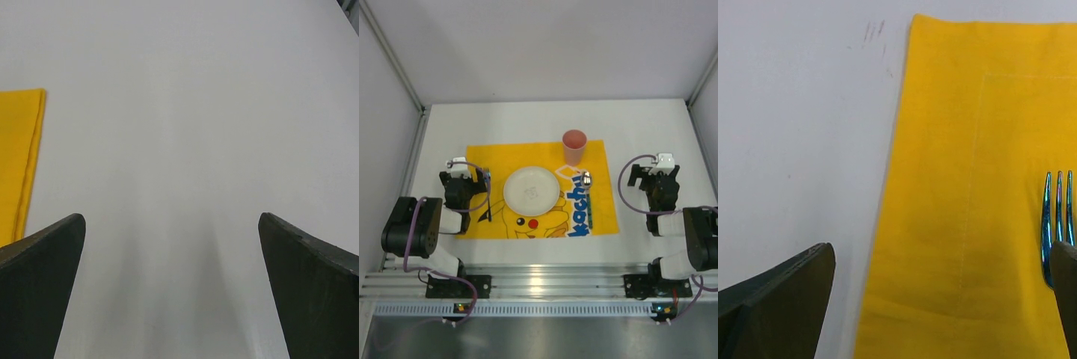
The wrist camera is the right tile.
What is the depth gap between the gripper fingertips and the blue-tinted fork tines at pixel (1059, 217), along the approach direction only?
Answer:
Estimated 3.6 cm.
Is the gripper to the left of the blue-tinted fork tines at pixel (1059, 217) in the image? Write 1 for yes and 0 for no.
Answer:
1
